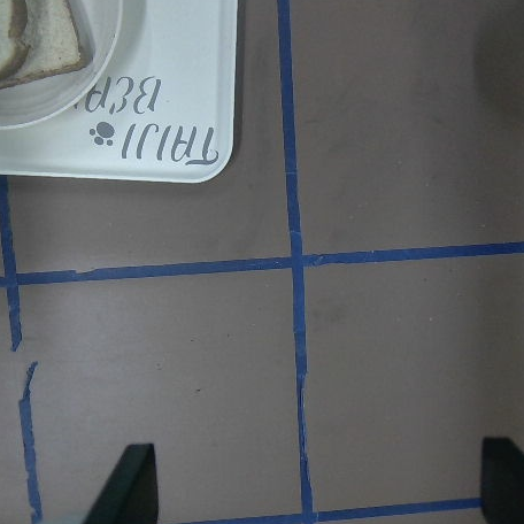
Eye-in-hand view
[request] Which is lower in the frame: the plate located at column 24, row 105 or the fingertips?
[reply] the fingertips
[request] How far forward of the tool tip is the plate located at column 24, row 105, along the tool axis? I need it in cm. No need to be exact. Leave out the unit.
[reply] 30
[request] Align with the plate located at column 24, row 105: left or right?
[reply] left
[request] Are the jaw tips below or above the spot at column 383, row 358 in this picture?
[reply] below
